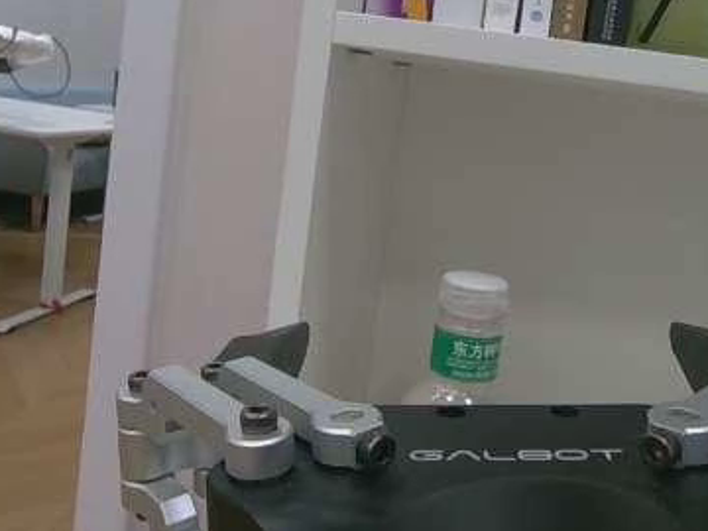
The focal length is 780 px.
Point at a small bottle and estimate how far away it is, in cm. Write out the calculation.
Position in the image: (469, 335)
Edges: (432, 334), (498, 354)
Size in the image = √((498 − 432)² + (354 − 334)²) = 69 px
True size ≈ 4.0 cm
Depth = focal length × true size ÷ size in the image = 780 × 4.0 ÷ 69 = 45.2 cm
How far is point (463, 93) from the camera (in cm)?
64.9
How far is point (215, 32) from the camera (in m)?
0.683
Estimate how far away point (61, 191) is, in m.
2.817
